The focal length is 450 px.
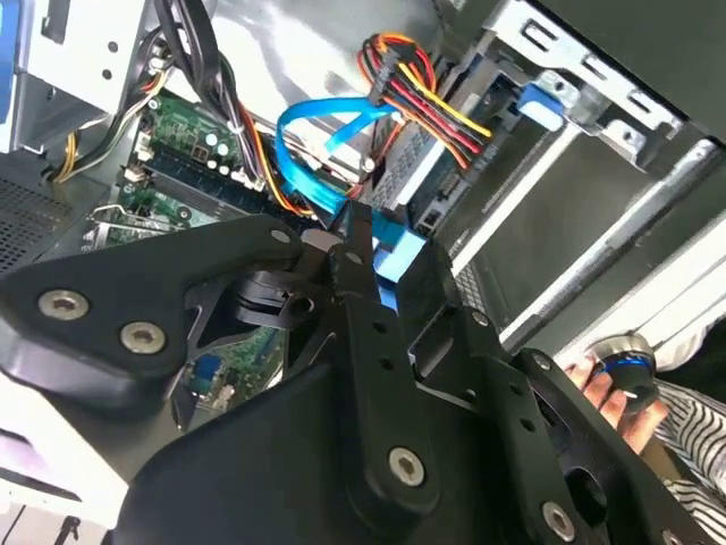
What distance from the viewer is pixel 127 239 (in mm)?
365

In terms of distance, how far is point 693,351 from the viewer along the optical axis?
70.0cm

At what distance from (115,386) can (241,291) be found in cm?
4.0

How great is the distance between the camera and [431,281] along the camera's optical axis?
0.447ft

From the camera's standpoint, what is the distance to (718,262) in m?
0.40

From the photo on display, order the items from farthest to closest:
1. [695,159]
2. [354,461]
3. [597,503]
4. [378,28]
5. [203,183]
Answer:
1. [203,183]
2. [378,28]
3. [695,159]
4. [597,503]
5. [354,461]

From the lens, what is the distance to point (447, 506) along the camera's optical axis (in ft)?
0.22

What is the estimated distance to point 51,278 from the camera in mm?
68

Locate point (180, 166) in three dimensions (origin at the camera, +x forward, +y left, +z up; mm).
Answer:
(314, 126, 73)

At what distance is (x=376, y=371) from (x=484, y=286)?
0.748ft

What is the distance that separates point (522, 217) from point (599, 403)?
9.86 inches

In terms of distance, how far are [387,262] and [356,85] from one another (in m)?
0.16

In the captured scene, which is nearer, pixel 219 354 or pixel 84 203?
pixel 84 203

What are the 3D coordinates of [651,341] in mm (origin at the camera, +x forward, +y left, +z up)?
(456, -298, -72)

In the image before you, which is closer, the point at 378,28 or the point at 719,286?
the point at 378,28

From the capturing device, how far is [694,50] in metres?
0.14

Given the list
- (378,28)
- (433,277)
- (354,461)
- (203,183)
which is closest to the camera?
(354,461)

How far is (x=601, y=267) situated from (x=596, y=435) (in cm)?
11.7

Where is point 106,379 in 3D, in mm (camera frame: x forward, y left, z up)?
(61, 35, -15)

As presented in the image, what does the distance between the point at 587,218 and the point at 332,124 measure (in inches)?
7.28

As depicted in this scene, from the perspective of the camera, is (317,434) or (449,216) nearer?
(317,434)

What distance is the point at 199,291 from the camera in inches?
3.37

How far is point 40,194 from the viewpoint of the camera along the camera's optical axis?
30.8cm
